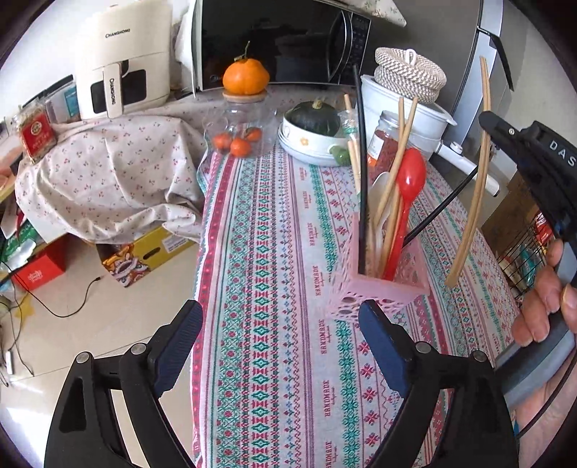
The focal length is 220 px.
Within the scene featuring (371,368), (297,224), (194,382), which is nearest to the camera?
(194,382)

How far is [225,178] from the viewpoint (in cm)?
36.6

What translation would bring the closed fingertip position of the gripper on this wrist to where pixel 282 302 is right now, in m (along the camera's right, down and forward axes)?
(0.000, 0.035, 0.119)

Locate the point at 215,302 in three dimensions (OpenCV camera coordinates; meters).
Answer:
(-0.077, 0.069, 0.239)

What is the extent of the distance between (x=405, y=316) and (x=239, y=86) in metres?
0.43

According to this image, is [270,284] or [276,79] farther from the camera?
[276,79]

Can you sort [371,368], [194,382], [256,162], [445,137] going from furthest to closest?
[445,137], [256,162], [371,368], [194,382]

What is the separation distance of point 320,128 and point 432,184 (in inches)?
13.20

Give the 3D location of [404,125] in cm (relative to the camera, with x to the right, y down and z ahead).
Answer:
(10.7, -10.3, 15.2)

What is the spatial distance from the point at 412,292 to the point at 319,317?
0.373 feet

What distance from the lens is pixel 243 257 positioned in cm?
28.1

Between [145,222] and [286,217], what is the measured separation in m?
0.39

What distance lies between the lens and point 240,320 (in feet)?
0.75

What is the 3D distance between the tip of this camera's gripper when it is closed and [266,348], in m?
0.12

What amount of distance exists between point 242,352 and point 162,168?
17.25 inches

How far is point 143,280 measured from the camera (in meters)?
0.56

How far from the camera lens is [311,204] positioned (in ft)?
1.15

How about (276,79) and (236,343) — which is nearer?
(236,343)

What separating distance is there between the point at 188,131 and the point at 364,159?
42.1cm

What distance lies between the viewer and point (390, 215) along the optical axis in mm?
189

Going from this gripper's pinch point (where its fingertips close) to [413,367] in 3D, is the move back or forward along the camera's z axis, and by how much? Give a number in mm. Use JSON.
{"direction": "back", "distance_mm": 70}

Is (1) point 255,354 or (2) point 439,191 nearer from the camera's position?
(1) point 255,354

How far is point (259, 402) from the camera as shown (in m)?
0.18

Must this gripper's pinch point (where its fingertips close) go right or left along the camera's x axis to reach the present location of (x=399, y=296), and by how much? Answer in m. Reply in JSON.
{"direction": "right", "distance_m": 0.105}

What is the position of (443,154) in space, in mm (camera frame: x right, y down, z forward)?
(392, -214, 401)

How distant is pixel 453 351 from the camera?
0.21 meters

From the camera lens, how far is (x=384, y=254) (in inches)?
7.94
